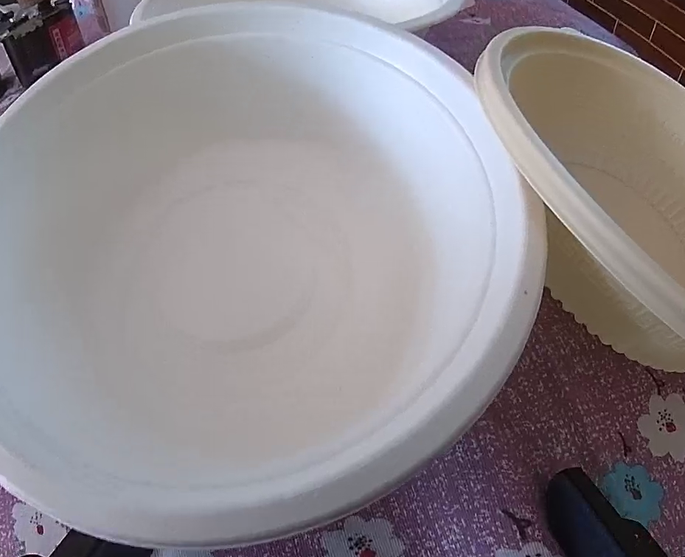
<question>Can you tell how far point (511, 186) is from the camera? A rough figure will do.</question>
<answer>9 centimetres</answer>
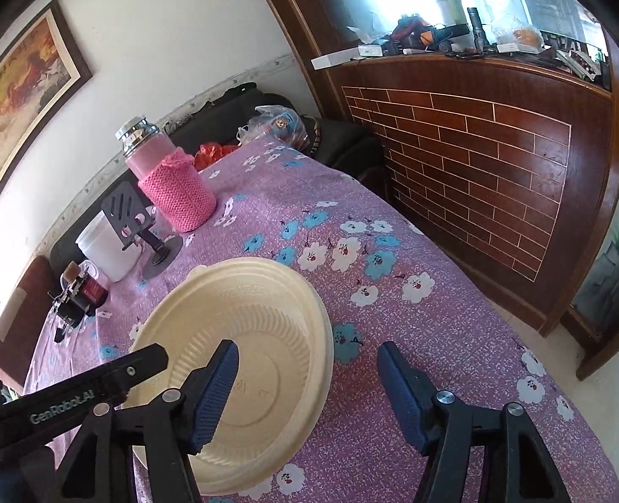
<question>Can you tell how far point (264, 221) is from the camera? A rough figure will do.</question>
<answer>26 centimetres</answer>
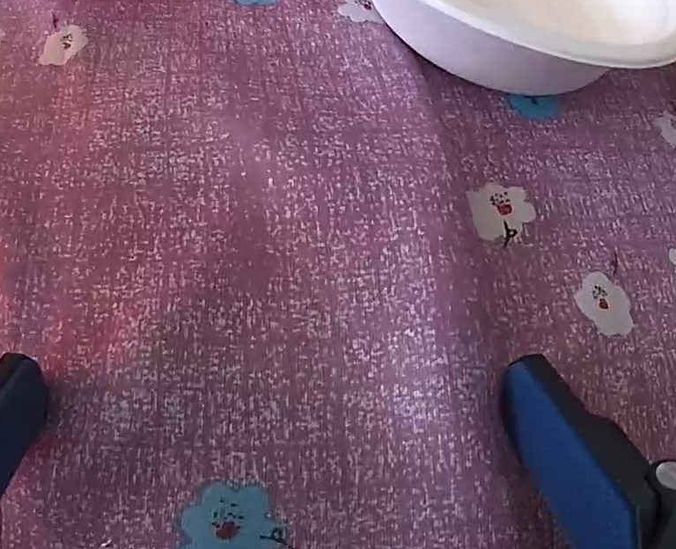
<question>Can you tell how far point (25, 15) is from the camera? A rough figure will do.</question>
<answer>18 centimetres</answer>
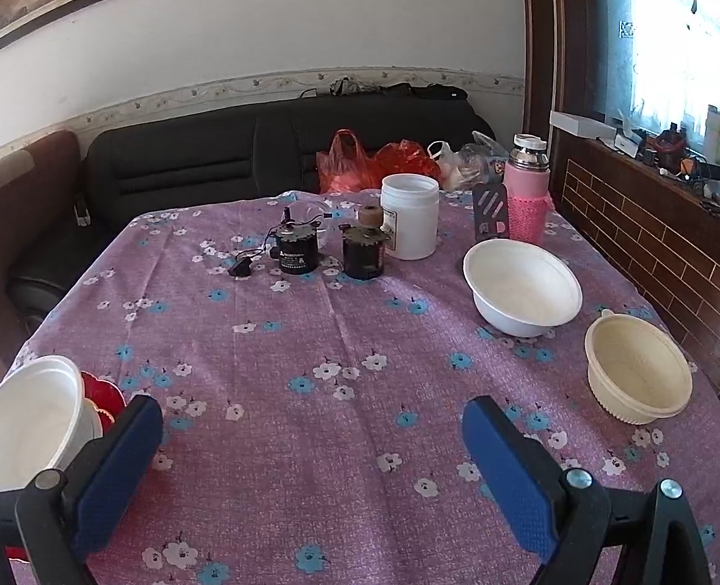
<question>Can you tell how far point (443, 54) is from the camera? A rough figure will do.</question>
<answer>154 centimetres</answer>
